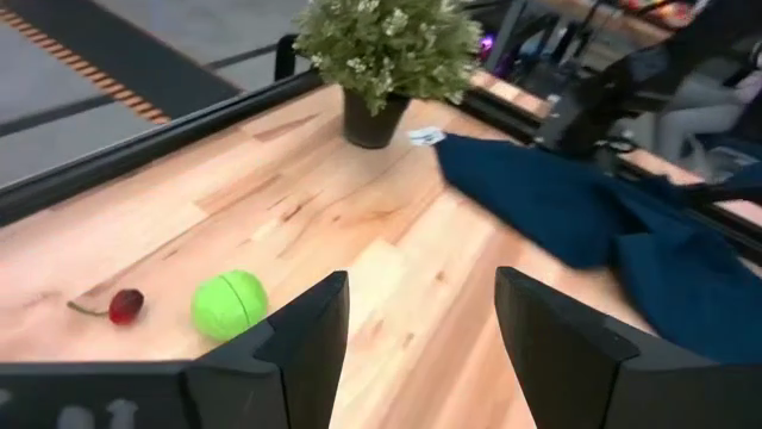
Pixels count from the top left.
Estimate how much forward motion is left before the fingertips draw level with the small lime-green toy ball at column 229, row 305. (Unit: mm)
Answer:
129 mm
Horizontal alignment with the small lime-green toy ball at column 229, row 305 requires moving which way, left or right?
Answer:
Left
